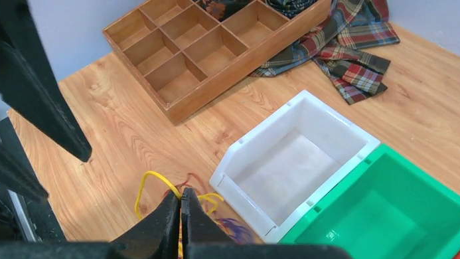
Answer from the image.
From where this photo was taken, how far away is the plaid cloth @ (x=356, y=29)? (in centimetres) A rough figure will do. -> 53
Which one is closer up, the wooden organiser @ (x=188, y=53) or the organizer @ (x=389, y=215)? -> organizer
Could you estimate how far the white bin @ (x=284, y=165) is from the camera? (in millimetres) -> 429
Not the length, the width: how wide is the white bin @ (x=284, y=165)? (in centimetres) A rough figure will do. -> 12
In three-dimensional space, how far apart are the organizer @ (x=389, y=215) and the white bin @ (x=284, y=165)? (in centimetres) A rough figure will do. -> 15
